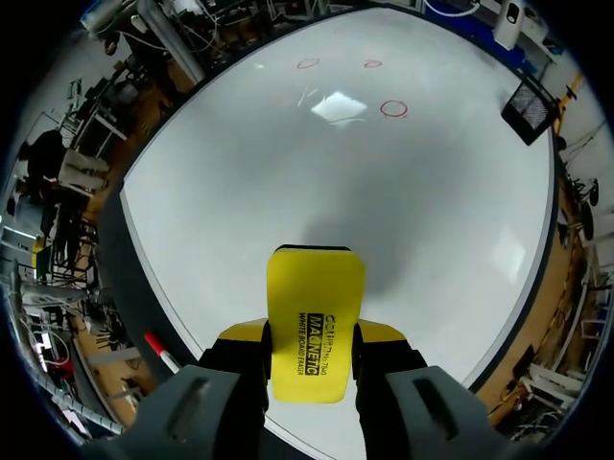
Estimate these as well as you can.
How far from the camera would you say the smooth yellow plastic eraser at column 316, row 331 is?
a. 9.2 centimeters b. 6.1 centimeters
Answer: a.
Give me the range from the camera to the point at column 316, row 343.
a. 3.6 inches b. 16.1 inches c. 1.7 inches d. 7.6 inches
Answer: a.
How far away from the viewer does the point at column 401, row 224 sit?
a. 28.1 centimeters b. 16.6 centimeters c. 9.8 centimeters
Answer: b.
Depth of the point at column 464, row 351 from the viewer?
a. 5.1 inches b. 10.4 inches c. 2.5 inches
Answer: a.
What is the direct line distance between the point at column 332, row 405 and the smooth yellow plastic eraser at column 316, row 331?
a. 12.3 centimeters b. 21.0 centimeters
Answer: a.
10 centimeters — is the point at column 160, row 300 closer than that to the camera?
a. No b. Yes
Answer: a.
